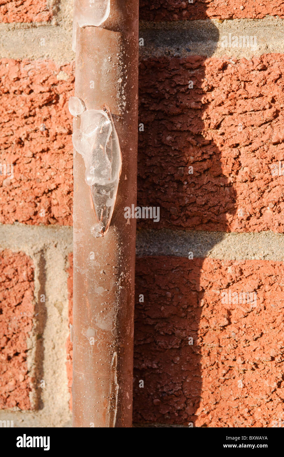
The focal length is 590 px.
[request] How much distance separates the camera from the red brick at (70, 322)? Answer in centimetres.
[reply] 25.8
[request] Estimate how far the spot at pixel (261, 210) lies from the spot at pixel (90, 41) in the physical scene. Answer in centimetres.
[reply] 9.7
[request] What's the depth to the spot at pixel (90, 41)? Answer in centimetres.
[reply] 21.4
[request] So is the clear ice formation at (98, 160) further from the camera than 44cm, would you say? Reply YES or NO.
[reply] NO
[request] Estimate depth: the spot at pixel (264, 387). Answer in centimetres.
[reply] 24.8
[request] How far does the spot at pixel (231, 119) lie from the point of view of this shot? Answer in centimetres.
[reply] 24.4
[request] Depth estimate for the spot at pixel (261, 210), please. Answer in centimetres.
[reply] 24.6
[request] How far off is the red brick at (70, 322) from the spot at pixel (231, 119)? Answer in centimetres.
[reply] 11.2
